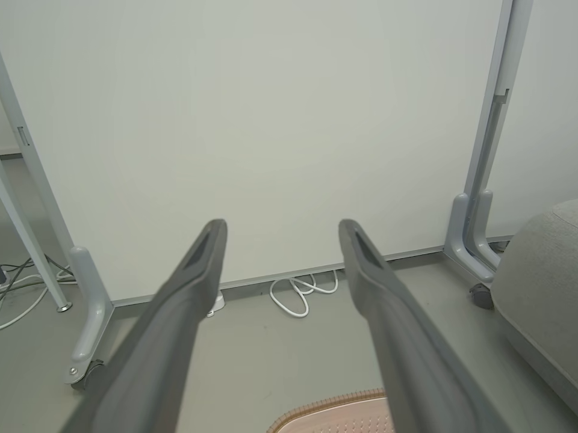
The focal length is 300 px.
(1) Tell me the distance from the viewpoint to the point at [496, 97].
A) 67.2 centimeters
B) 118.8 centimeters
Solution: A
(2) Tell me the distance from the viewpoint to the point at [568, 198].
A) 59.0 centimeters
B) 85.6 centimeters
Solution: B
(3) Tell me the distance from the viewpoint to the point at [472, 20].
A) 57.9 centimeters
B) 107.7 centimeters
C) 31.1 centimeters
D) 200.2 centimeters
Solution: A
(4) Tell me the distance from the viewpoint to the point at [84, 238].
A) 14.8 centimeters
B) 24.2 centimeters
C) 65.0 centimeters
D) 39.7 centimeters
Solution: C
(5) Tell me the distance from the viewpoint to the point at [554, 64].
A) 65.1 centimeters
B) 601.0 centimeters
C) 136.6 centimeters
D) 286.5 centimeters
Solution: A
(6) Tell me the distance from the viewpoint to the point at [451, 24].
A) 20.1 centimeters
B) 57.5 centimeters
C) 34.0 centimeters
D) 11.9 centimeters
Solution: B
